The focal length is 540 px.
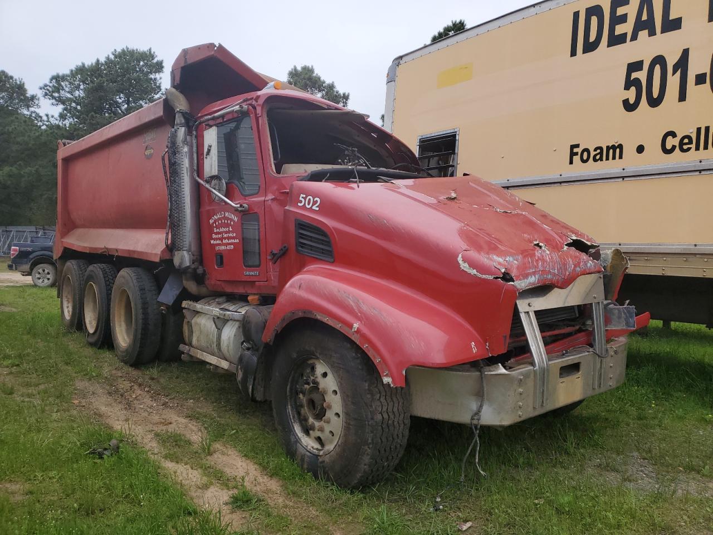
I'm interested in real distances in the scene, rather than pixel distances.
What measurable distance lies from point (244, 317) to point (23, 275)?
59.2 feet

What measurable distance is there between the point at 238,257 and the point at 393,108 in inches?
129

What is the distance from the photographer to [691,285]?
4.78 metres

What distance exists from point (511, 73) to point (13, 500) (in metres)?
5.36

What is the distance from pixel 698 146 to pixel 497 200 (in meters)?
1.69

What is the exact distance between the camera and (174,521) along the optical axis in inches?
110

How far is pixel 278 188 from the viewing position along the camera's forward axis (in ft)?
13.8

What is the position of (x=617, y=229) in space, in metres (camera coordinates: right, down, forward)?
(2.22, -0.33, 4.57)

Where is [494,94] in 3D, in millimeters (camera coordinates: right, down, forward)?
(1436, -1801, 5586)

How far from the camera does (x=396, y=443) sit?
3088 millimetres

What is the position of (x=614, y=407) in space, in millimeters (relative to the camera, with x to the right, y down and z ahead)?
(2278, 1234, 4742)

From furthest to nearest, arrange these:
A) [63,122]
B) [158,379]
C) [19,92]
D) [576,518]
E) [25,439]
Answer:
1. [19,92]
2. [63,122]
3. [158,379]
4. [25,439]
5. [576,518]

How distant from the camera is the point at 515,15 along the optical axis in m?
5.42

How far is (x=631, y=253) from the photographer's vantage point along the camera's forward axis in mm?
4465

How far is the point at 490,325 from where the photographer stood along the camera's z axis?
2871 millimetres

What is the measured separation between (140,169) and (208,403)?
9.74 ft

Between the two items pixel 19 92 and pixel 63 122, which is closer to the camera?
pixel 63 122

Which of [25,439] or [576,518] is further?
[25,439]

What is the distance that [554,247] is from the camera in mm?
3338

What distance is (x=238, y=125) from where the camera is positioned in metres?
4.56

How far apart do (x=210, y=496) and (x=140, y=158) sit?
4325 millimetres

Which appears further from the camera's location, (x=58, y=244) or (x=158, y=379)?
(x=58, y=244)

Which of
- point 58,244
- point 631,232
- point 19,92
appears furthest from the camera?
point 19,92
